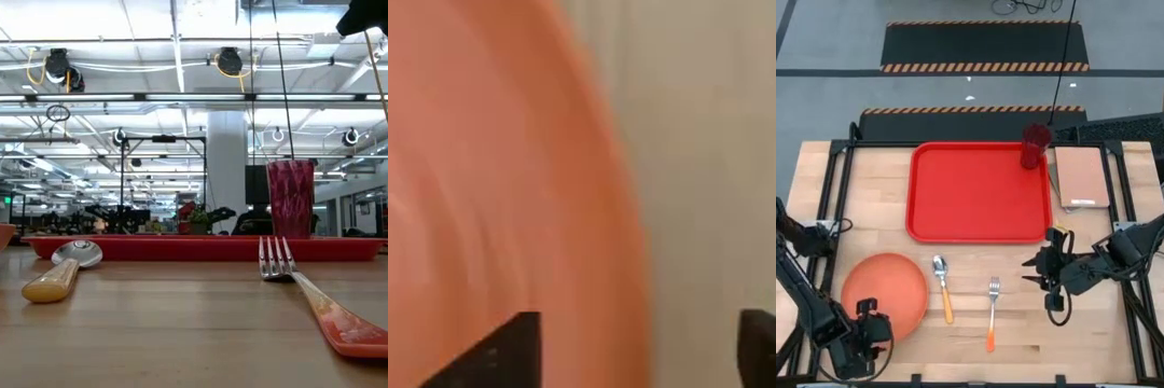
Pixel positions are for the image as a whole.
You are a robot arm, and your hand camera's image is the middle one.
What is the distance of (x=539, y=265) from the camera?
14.8 cm

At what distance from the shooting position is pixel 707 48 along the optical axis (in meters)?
0.16

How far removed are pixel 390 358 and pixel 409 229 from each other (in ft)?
0.11

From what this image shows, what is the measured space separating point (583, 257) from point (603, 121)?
0.04 m

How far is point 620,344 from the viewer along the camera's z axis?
0.490 ft

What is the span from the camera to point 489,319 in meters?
0.14

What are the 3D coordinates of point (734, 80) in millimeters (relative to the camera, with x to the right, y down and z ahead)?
(42, -31, 162)

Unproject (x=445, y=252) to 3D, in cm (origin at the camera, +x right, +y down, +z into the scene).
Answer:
(-3.4, 1.5, 14.3)

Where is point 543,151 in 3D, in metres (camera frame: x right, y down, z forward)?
(-0.010, -0.011, 0.151)

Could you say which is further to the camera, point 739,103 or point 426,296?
point 739,103

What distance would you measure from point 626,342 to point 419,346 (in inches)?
2.09

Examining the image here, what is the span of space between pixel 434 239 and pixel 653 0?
87mm

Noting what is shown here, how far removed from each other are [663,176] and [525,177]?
1.47 inches

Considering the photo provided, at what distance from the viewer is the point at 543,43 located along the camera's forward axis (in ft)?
0.50

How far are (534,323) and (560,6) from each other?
0.09 m

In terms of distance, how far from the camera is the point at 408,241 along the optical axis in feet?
0.47

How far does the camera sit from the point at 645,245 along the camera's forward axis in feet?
0.50

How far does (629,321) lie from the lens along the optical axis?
0.15m

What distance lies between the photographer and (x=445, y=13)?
0.491ft
